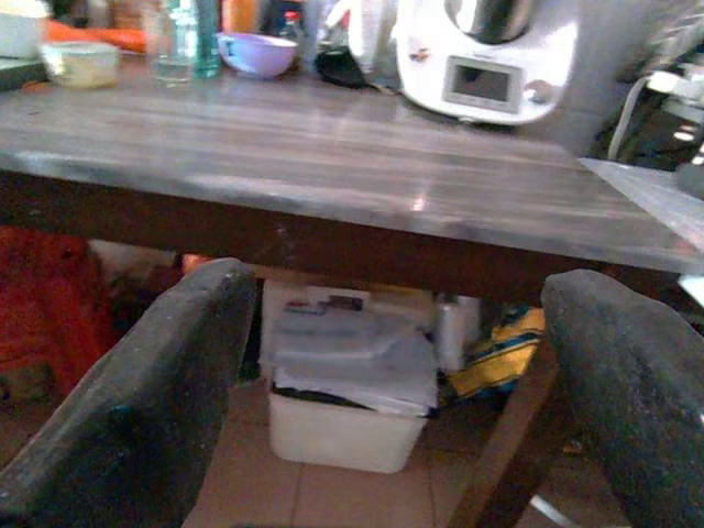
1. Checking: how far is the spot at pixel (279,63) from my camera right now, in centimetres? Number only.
77.9
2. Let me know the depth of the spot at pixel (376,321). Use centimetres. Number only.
93.4
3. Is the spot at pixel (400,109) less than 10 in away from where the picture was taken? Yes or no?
No.
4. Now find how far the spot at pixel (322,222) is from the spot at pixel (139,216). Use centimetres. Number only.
16.4
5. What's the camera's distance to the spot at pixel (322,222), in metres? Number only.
0.392
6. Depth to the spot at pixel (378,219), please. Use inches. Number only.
15.2
